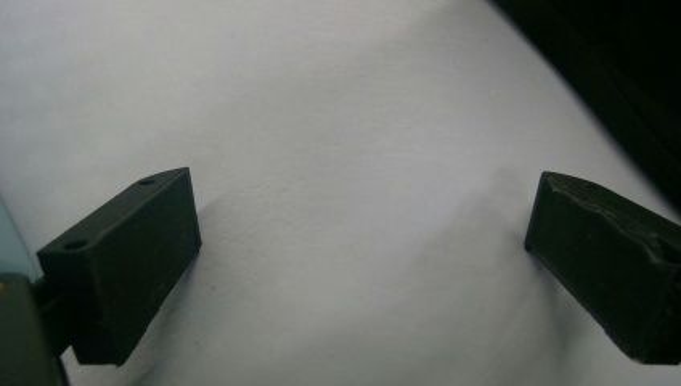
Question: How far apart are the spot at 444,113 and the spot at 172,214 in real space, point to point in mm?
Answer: ~88 mm.

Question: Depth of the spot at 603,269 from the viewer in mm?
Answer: ~63 mm.

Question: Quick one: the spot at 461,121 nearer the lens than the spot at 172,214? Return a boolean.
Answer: False

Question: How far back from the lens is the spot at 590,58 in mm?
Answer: ~123 mm.

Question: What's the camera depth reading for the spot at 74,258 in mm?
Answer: ~55 mm.

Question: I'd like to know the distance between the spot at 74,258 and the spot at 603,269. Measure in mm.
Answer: ~91 mm.

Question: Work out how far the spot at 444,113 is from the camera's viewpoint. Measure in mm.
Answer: ~117 mm.

